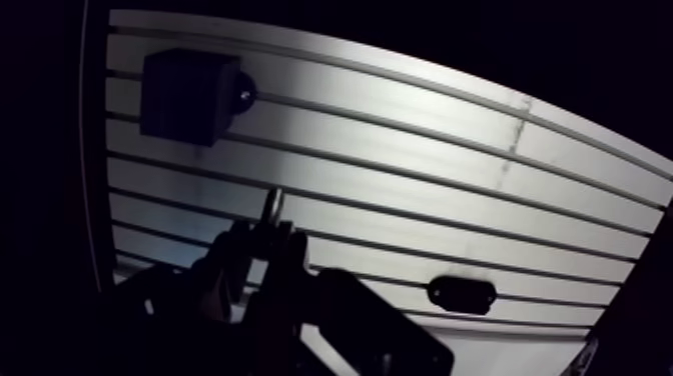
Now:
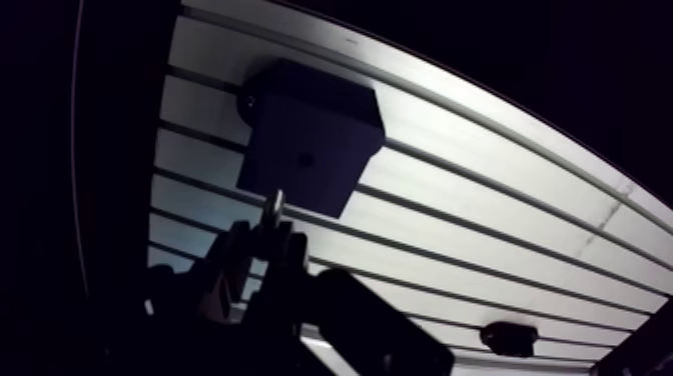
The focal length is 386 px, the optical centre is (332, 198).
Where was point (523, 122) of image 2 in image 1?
[375, 55]
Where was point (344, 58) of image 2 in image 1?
[218, 39]
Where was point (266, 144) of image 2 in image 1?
[152, 95]
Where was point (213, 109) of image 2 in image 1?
[139, 96]
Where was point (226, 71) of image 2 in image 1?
[143, 66]
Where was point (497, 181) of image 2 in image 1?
[370, 114]
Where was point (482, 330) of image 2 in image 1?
[428, 288]
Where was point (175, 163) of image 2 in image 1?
[120, 144]
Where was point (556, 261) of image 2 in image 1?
[476, 196]
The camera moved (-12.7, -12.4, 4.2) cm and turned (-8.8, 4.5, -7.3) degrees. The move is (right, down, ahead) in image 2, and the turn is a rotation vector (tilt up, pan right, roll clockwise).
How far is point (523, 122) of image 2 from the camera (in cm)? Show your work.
Same point in image 1: (375, 55)
Lens distortion: too large to triangulate
Estimated depth ≈ 29.5 cm
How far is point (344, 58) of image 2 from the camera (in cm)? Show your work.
Same point in image 1: (218, 39)
Lens distortion: too large to triangulate
Estimated depth ≈ 27.5 cm
